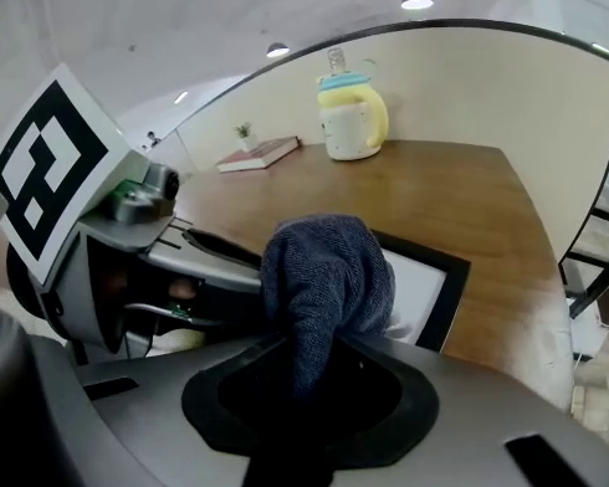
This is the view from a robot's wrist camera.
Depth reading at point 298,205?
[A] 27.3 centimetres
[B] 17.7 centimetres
[A] 27.3 centimetres
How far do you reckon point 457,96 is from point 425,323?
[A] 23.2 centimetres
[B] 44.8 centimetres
[B] 44.8 centimetres
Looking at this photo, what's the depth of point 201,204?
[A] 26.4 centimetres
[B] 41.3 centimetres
[B] 41.3 centimetres
